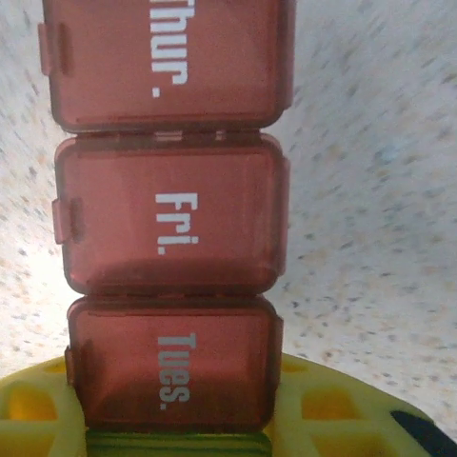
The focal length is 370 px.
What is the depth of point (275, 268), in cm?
6.5
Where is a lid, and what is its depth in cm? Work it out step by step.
Location: (145, 66)
Edge pixels: (42, 66), (292, 66)
Apparent size = 292 - 42 = 250 px
Actual size ≈ 4.0 cm
Distance from the camera = focal length * actual size / apparent size = 370 * 4.0 / 250 = 5.9 cm
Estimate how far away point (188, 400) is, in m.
0.07
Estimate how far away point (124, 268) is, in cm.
6.5
